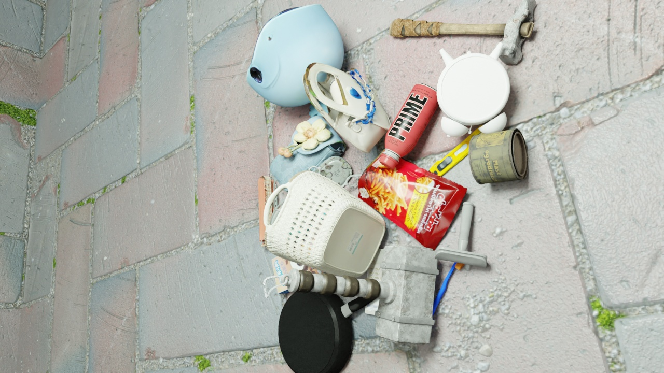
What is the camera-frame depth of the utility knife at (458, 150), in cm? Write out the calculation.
Edges: (431, 171), (480, 131)
Real size across the view: about 12.3 cm
Apparent size = sqrt((480 - 431)^2 + (171 - 131)^2) = 63 px
Focal length: about 480 px
Depth = focal length * real size / apparent size = 480 * 12.3 / 63 = 93.7 cm
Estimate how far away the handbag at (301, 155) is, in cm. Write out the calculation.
Edges: (270, 175), (335, 131)
Real size across the view: about 18.4 cm
Apparent size = sqrt((335 - 270)^2 + (175 - 131)^2) = 78 px
Depth = focal length * real size / apparent size = 480 * 18.4 / 78 = 113.2 cm
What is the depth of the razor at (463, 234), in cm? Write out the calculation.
Edges: (465, 201), (465, 264)
Real size across the view: about 11.5 cm
Apparent size = 264 - 201 = 63 px
Depth = focal length * real size / apparent size = 480 * 11.5 / 63 = 87.6 cm
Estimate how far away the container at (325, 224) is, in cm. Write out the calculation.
Edges: (265, 202), (379, 248)
Real size across the view: about 24.3 cm
Apparent size = sqrt((379 - 265)^2 + (248 - 202)^2) = 123 px
Depth = focal length * real size / apparent size = 480 * 24.3 / 123 = 94.8 cm
